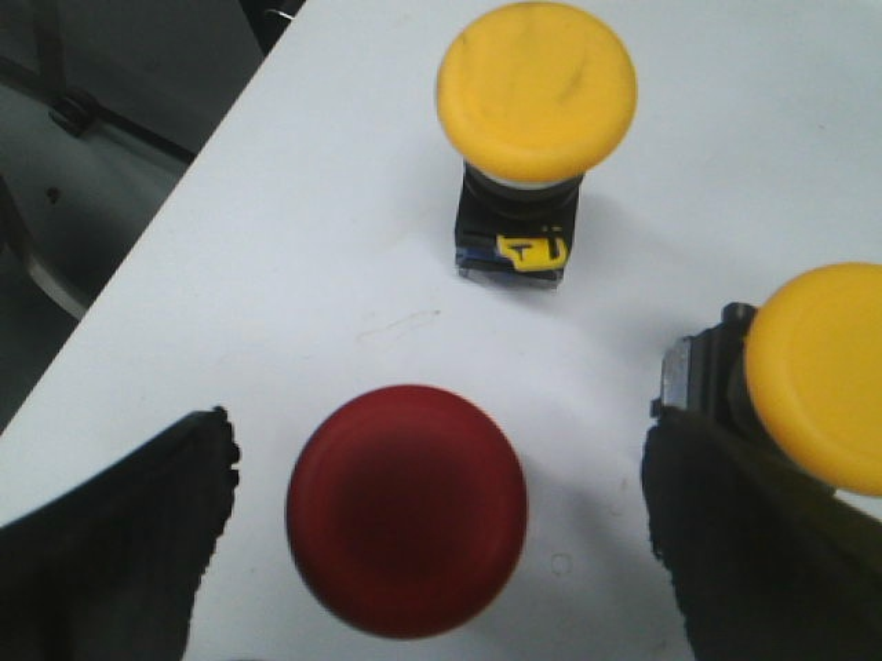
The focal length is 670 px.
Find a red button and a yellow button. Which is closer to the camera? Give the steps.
Red button: pixel (408, 492), depth: about 10.6 cm
Yellow button: pixel (538, 81), depth: about 12.7 cm
Depths: 10.6 < 12.7
Closer to the camera: red button
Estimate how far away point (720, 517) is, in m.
0.093
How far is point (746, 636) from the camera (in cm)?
8.5
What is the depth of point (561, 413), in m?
0.183
